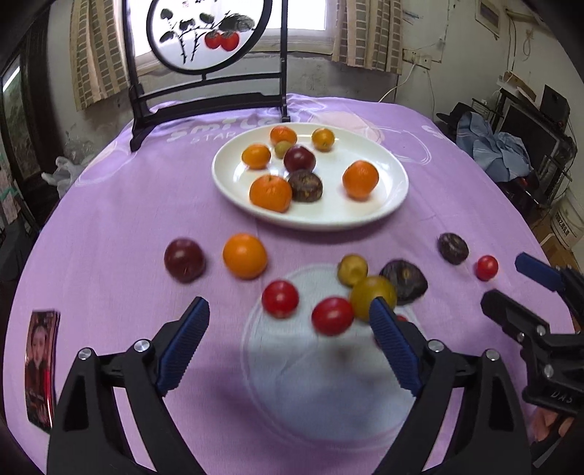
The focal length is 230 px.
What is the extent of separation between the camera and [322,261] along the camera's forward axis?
0.21 meters

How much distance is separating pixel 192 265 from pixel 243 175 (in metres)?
0.15

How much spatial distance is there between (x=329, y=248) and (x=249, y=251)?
3.24 inches

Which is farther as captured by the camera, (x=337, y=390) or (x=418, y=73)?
(x=418, y=73)

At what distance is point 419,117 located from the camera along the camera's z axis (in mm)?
496

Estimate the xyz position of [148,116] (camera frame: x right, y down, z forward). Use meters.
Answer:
(-0.330, -0.293, 0.393)

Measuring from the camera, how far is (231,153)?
0.973 ft

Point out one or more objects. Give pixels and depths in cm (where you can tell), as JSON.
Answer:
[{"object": "small yellow-orange fruit", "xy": [323, 139], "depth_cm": 31.9}, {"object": "brown passion fruit", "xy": [305, 185], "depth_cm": 24.1}, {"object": "dark red plum", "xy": [299, 158], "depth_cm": 26.2}, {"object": "black-framed round painted screen", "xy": [204, 33]}, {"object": "photo card", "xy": [42, 365]}, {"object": "white plate", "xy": [383, 171], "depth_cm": 29.3}]

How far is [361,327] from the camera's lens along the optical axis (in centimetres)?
16.9

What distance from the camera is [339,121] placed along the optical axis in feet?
1.37

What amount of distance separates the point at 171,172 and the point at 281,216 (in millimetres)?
223

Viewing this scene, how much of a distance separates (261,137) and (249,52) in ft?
2.67

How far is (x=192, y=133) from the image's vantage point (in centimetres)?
38.3

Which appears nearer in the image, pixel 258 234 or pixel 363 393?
pixel 363 393

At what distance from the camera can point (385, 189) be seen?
0.885 ft

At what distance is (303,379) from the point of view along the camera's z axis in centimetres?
14.2

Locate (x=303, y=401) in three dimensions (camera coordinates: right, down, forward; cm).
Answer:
(1.1, 11.5, 13.0)
